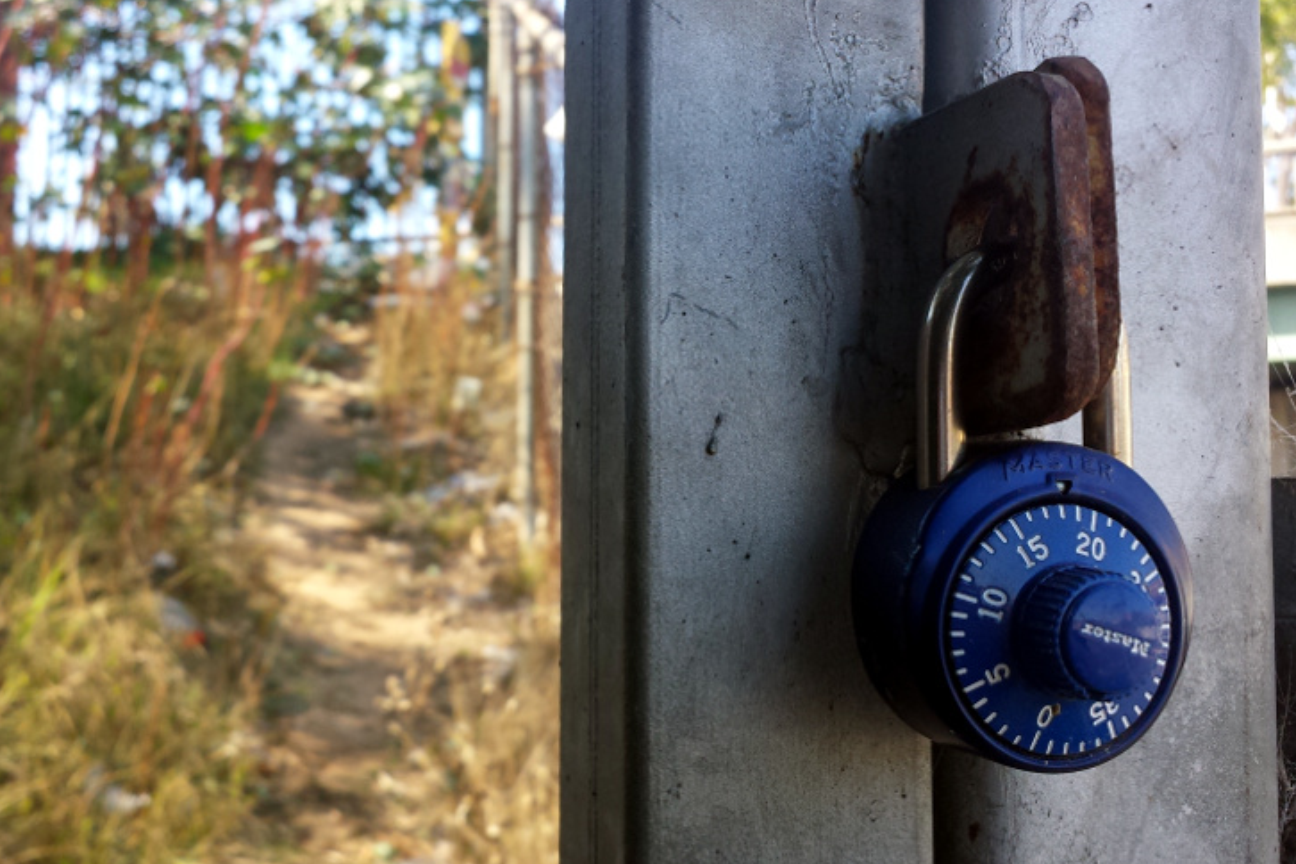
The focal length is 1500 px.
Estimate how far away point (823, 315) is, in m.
0.24
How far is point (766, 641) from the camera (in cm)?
23.0
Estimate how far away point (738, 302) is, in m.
0.23
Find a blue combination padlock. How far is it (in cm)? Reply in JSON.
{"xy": [1020, 579], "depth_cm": 22.0}
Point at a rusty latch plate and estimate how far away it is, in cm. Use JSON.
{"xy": [1027, 232], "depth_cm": 21.6}
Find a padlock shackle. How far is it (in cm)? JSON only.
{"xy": [943, 372], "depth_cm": 22.7}
